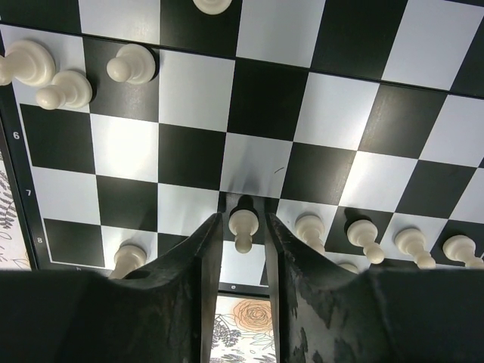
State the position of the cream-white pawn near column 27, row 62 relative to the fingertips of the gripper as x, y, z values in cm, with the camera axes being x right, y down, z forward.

(-8.3, -6.7, -3.5)

